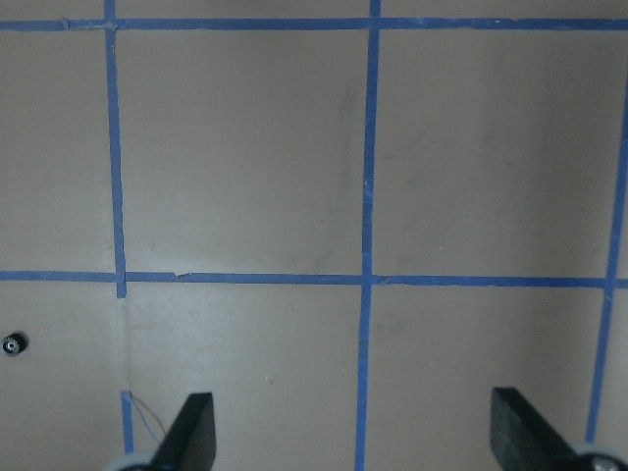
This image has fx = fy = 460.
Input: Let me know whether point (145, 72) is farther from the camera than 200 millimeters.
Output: Yes.
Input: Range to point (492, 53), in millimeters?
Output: 415
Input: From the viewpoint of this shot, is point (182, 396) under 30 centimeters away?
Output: No.
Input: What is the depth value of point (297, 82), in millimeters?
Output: 424
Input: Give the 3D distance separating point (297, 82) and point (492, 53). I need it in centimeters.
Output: 17.9
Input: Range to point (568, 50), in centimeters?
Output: 41.3
